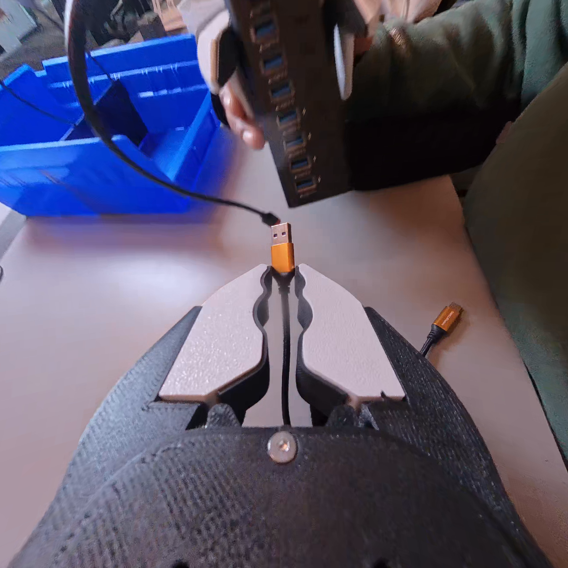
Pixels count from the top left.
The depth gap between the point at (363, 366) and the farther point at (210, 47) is 4.8 centimeters.
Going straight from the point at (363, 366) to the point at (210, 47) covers 16.3 centimeters.
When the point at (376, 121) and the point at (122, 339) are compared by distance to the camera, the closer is the point at (122, 339).
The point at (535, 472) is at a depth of 14.3 centimeters.
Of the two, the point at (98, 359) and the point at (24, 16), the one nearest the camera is the point at (98, 359).
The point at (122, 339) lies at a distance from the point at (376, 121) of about 36.9 centimeters.
